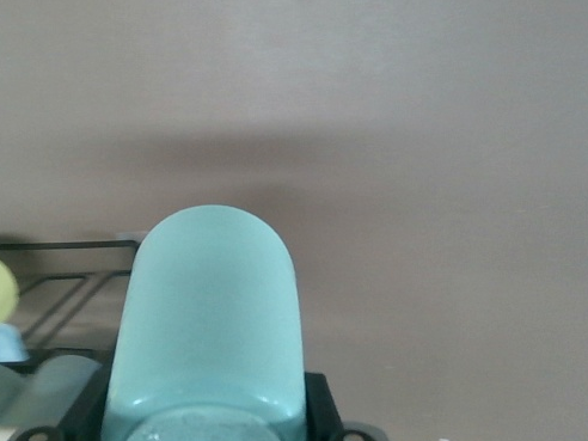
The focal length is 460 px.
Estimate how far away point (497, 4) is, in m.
0.339
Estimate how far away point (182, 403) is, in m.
0.116
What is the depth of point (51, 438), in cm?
11.6
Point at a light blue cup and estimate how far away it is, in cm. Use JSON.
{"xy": [204, 427], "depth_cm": 11.8}
